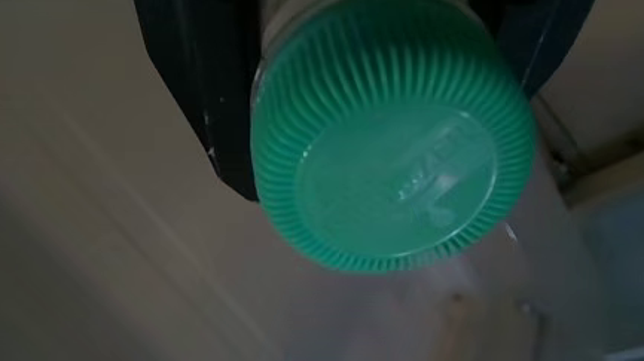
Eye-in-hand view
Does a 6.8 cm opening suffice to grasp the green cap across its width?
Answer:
Yep
